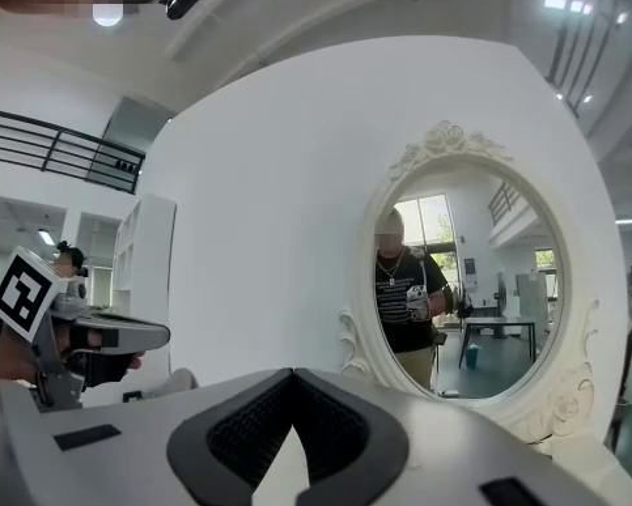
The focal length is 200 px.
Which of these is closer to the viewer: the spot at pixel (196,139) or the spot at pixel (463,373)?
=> Looking at the spot at pixel (196,139) and the spot at pixel (463,373), what sits nearer the lens is the spot at pixel (463,373).
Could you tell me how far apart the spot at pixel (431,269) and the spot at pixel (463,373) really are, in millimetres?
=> The vector from the spot at pixel (431,269) to the spot at pixel (463,373) has a length of 253 millimeters.
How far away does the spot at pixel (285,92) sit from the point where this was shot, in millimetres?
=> From the viewpoint of this photo, the spot at pixel (285,92) is 812 millimeters away.
